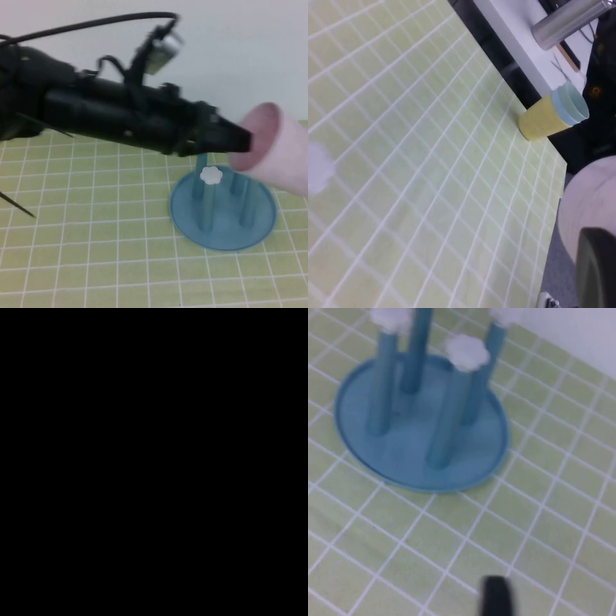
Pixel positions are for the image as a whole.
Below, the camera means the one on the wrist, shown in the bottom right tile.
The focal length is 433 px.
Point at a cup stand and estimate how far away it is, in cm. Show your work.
Pixel: (423, 430)
Opposite edges: (335, 400), (498, 400)
Size in the image = 498 − 335 = 163 px
Physical size ≈ 18.4 cm
Depth = focal length × physical size / size in the image = 433 × 18.4 / 163 = 48.9 cm
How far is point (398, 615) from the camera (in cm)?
36.4
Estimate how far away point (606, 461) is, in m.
0.50
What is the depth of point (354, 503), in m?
0.41
